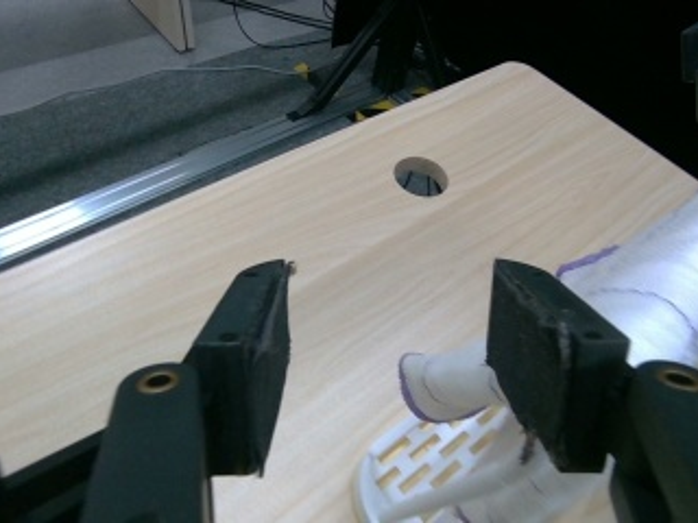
As for point (79, 299) and point (147, 157), the farther away is point (147, 157).
From the lens, point (299, 341) is about 31cm away.
Point (164, 356) and point (166, 341) sit about 1cm from each other.
The extra depth of point (9, 107) over point (166, 341) is 99cm.
